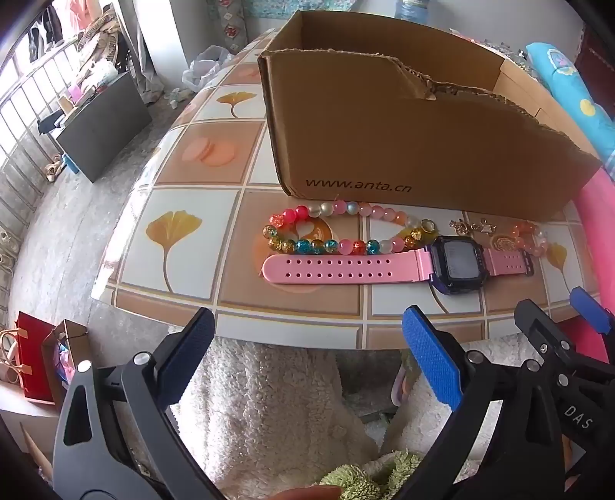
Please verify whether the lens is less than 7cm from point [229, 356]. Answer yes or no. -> no
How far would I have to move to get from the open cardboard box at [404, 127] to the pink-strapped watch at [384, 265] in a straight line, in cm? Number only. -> 8.7
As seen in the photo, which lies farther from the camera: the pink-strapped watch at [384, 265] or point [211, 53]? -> point [211, 53]
